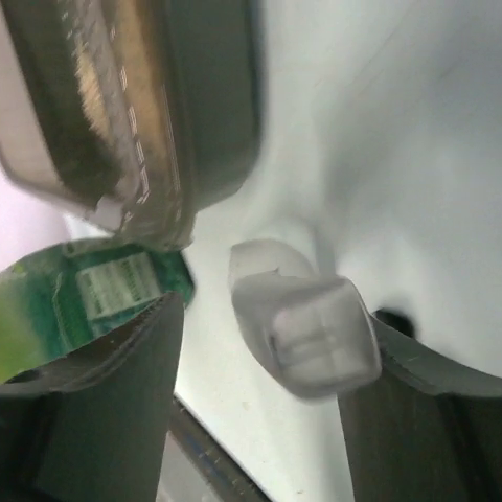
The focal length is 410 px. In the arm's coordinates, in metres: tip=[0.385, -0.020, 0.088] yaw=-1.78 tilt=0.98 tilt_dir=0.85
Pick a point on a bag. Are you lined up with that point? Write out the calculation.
Bag: pixel (43, 303)
Where the gripper would land if lowered vertically: (380, 245)
Gap right in the image ≈ -0.240 m
Gap up in the image ≈ -0.110 m
Image right, in the arm's axes = (cos(yaw), sin(yaw)) = (cos(-1.78), sin(-1.78)) = (-0.208, -0.978)
Image up, in the arm's axes = (-sin(yaw), cos(yaw)) = (0.978, -0.208)
Move = gap right × image right + gap up × image up = -0.240 × (-0.208, -0.978) + (-0.110) × (0.978, -0.208) = (-0.058, 0.258) m
Target = tip + move = (0.385, -0.020) + (-0.058, 0.258) = (0.327, 0.238) m
Distance to move = √((-0.058)² + 0.258²) = 0.264 m
Lined up (within 0.02 m)? 0.264 ≥ 0.02, so no
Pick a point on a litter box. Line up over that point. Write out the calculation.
Litter box: pixel (127, 105)
Where the gripper would land if lowered vertically: (380, 245)
Gap right in the image ≈ -0.087 m
Gap up in the image ≈ 0.060 m
Image right, in the arm's axes = (cos(yaw), sin(yaw)) = (cos(-1.78), sin(-1.78)) = (-0.208, -0.978)
Image up, in the arm's axes = (-sin(yaw), cos(yaw)) = (0.978, -0.208)
Move = gap right × image right + gap up × image up = -0.087 × (-0.208, -0.978) + 0.060 × (0.978, -0.208) = (0.077, 0.073) m
Target = tip + move = (0.385, -0.020) + (0.077, 0.073) = (0.462, 0.053) m
Distance to move = √(0.077² + 0.073²) = 0.106 m
Already lined up (within 0.02 m)? 0.106 ≥ 0.02, so no
